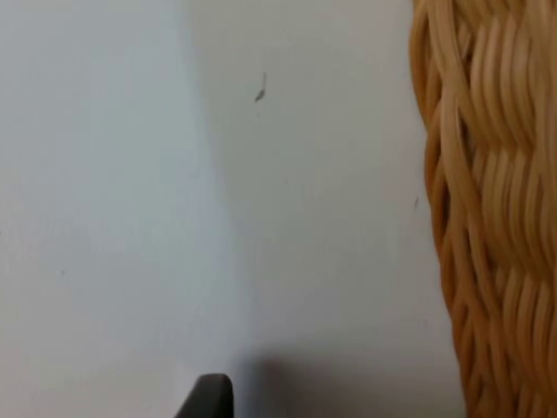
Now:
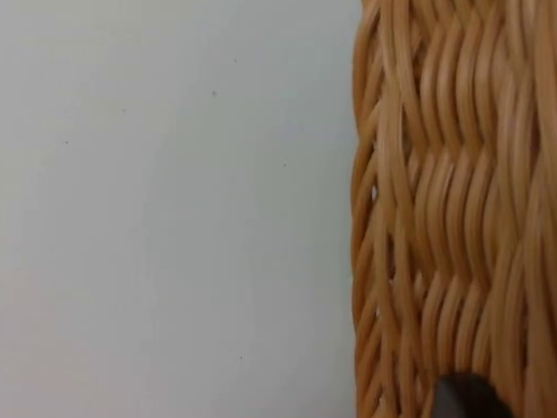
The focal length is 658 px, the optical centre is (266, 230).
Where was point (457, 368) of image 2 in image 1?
moved
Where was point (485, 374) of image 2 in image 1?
moved
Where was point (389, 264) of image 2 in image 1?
moved
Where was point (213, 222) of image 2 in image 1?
out of view
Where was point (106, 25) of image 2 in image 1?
out of view
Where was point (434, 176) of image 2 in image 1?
moved
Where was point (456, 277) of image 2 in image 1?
moved
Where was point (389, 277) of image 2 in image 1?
moved
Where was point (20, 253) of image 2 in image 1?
out of view
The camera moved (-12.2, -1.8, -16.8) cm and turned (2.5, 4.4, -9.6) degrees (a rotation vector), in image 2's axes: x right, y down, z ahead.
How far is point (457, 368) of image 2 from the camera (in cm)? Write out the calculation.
Match in image 1: it moved, so can't triangulate
Depth ≈ 12.6 cm
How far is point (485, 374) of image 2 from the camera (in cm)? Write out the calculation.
Match in image 1: it moved, so can't triangulate
Depth ≈ 12.0 cm
